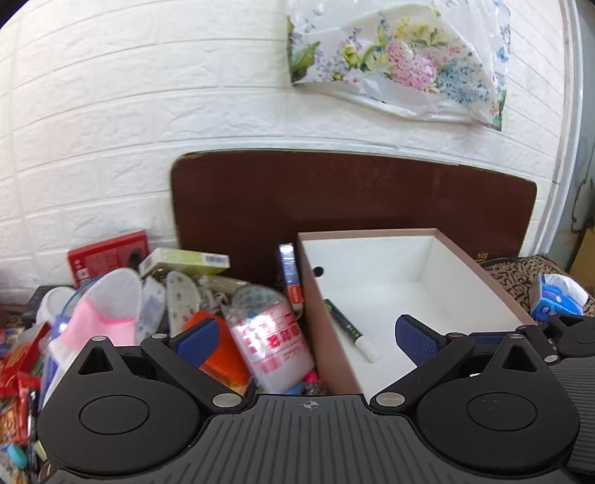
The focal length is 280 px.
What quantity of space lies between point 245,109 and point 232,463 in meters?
0.407

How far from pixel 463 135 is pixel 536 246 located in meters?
0.619

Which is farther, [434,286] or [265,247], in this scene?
[434,286]

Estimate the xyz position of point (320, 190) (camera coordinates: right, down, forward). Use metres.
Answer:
(0.019, -0.098, 0.428)

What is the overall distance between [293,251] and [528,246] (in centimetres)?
86.8

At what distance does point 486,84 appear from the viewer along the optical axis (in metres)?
0.350

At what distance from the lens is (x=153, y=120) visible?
1.049 ft

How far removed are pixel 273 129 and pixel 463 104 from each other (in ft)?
1.165

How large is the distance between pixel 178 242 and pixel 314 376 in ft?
0.944

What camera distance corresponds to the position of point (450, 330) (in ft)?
1.382

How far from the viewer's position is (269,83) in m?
0.345

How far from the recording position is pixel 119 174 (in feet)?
1.110

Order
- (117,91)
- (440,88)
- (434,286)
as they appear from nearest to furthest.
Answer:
(117,91)
(440,88)
(434,286)

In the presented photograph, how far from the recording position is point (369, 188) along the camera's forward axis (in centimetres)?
44.8

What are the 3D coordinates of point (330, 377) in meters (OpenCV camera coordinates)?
(0.024, 0.136, 0.282)

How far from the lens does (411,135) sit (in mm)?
447

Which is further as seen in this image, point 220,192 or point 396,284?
point 396,284

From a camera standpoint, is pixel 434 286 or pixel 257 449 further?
pixel 434 286

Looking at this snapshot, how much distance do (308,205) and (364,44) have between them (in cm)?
26.3

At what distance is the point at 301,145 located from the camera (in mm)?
406

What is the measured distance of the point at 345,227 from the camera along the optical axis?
47.1 centimetres

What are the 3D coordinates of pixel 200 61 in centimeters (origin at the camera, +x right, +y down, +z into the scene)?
(-15.1, -26.8, 30.0)

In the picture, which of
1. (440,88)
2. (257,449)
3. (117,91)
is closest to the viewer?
(257,449)
